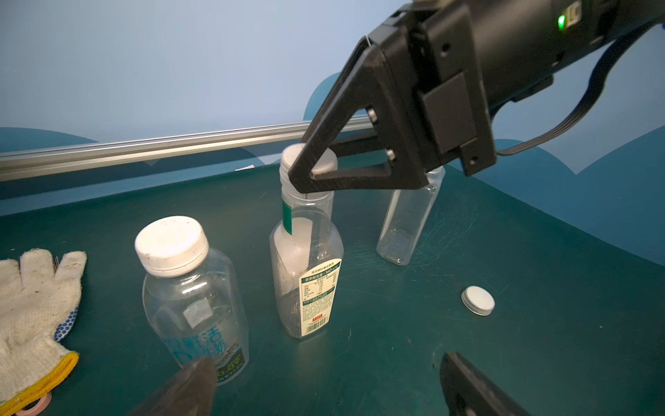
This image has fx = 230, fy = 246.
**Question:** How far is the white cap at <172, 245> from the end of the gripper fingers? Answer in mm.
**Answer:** around 105 mm

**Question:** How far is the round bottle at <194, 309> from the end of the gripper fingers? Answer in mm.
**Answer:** around 101 mm

